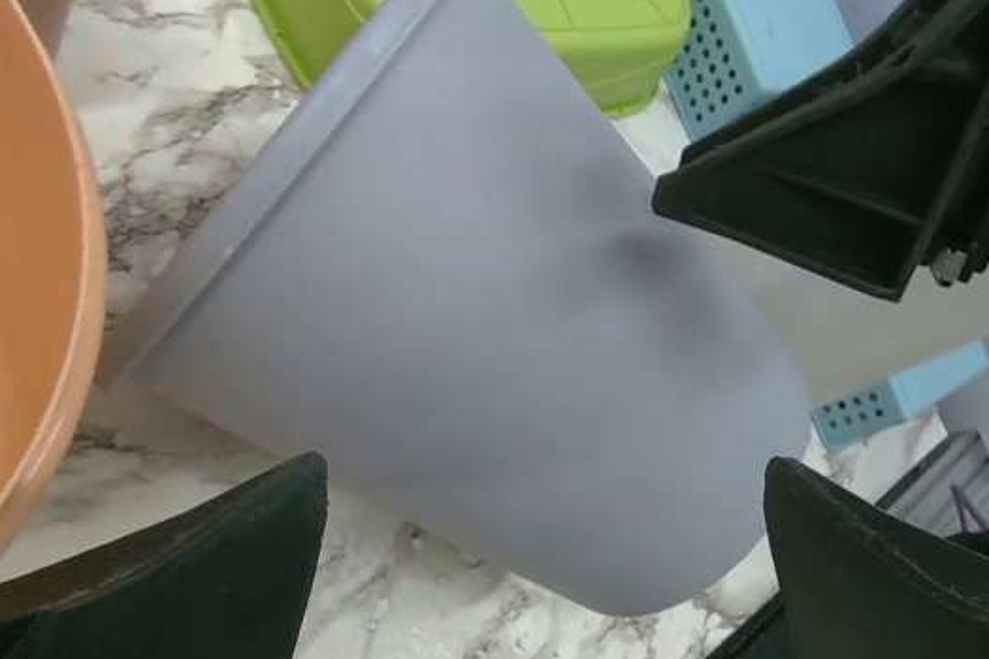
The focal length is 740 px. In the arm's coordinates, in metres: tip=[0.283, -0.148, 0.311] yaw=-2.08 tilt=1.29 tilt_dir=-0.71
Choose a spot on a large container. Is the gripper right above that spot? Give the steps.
Large container: at (447, 296)
Where the gripper would land: (235, 582)
Gap right in the picture ≈ 0.016 m
Gap up in the picture ≈ 0.082 m
Picture right, in the arm's axes = (cos(yaw), sin(yaw)) = (cos(-2.08), sin(-2.08)) = (-0.487, -0.873)
Picture up, in the arm's axes = (-sin(yaw), cos(yaw)) = (0.873, -0.487)
Move = gap right · picture right + gap up · picture up = 0.016 · (-0.487, -0.873) + 0.082 · (0.873, -0.487) = (0.064, -0.054) m
New position = tip + move = (0.283, -0.148) + (0.064, -0.054) = (0.347, -0.202) m
Length of the move = √(0.064² + (-0.054)²) = 0.084 m
Lined up (within 0.02 m)? 0.084 ≥ 0.02, so no
